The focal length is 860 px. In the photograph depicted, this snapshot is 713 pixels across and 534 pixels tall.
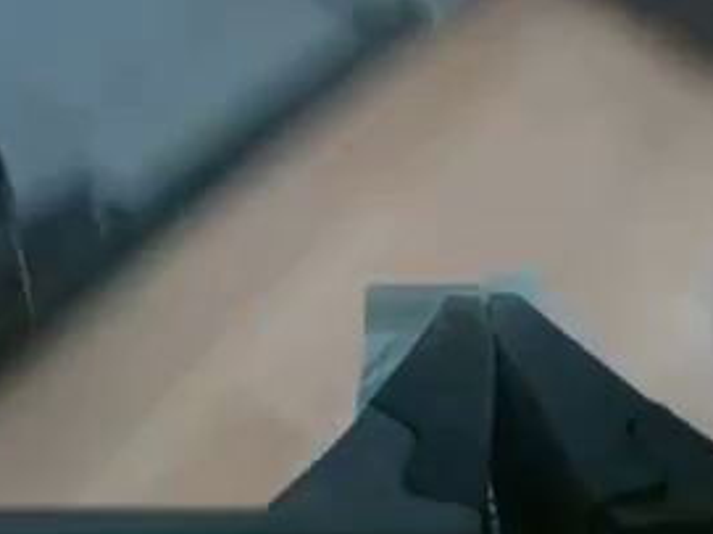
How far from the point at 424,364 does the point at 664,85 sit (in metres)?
0.479

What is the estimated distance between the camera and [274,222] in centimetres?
37.4

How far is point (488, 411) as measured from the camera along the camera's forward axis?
7.8 centimetres

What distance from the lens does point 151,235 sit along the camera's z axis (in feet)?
1.163

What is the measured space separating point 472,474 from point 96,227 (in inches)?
11.05

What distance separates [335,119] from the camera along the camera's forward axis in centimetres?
42.4

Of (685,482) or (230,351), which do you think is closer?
(685,482)

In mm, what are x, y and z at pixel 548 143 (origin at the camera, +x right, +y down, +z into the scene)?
(103, -66, 450)

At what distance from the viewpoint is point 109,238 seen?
345 mm

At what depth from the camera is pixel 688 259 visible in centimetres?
41.9

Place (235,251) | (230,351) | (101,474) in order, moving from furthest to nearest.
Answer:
(235,251), (230,351), (101,474)

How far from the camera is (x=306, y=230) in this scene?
1.234 ft

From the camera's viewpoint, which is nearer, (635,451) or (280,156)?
(635,451)

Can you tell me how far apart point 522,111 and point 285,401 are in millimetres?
227

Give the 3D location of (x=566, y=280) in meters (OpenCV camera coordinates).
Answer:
(0.097, 0.006, 0.392)

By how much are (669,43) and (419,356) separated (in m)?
0.519

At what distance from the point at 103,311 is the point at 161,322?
0.072 ft

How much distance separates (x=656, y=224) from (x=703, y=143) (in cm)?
8.6

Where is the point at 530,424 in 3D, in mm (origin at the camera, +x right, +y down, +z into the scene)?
(16, 14, 78)

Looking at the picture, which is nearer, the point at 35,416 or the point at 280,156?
the point at 35,416

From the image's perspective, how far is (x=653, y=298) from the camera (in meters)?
0.398

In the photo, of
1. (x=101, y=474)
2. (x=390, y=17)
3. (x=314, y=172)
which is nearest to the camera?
(x=101, y=474)

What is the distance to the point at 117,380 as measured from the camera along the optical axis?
31.3 cm
